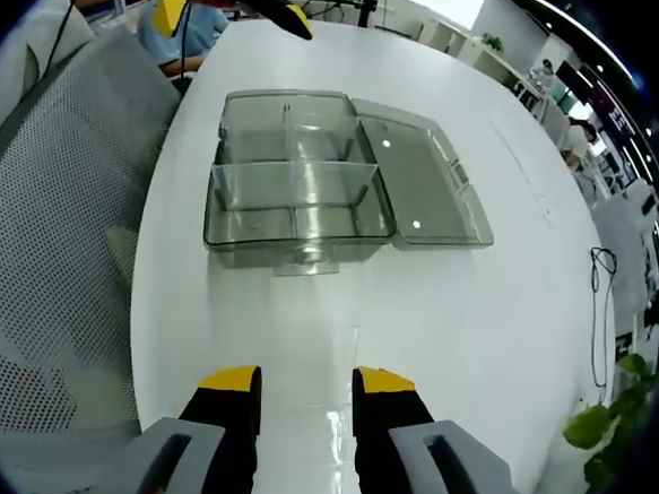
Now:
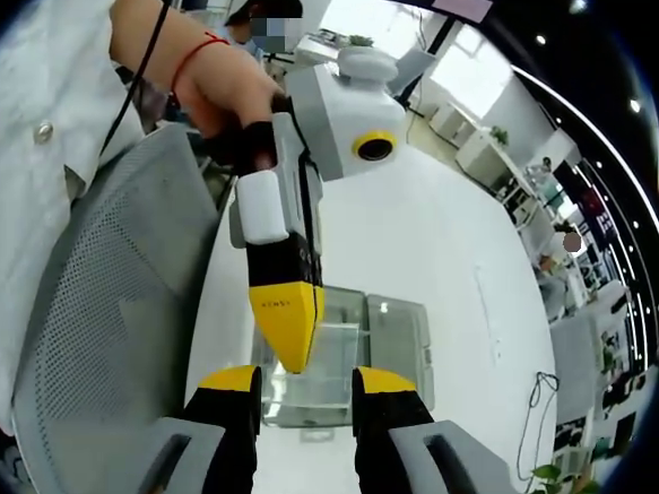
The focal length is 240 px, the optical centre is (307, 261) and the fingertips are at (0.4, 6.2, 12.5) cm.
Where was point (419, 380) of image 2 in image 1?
[458, 203]
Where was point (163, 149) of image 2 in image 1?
[118, 36]
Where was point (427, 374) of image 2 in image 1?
[468, 196]
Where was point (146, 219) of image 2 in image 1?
[102, 100]
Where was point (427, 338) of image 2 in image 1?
[453, 154]
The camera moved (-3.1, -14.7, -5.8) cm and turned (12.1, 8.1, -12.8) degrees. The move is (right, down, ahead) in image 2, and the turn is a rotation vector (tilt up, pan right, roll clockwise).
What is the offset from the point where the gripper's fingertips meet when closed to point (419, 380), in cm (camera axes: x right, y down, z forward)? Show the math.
Match in image 1: (458, 203)
Lens distortion: too large to triangulate
Depth by eye ≈ 27.9 cm
Right of the camera ≈ 15.8 cm
Down from the camera ≈ 16.6 cm
Offset = (right, down, depth) - fingertips = (15.8, 16.6, 27.9) - (0.4, 6.2, 12.5) = (15.4, 10.4, 15.4) cm
Is that point where the fingertips would close? no
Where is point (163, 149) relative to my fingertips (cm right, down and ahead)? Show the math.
Match in image 1: (118, 36)
Lens distortion: too large to triangulate
Depth by eye ≈ 19.4 cm
Right of the camera ≈ -14.8 cm
Down from the camera ≈ -11.5 cm
Offset = (right, down, depth) - fingertips = (-14.8, -11.5, 19.4) - (0.4, 6.2, 12.5) = (-15.2, -17.7, 6.9) cm
Is that point where the fingertips would close? no
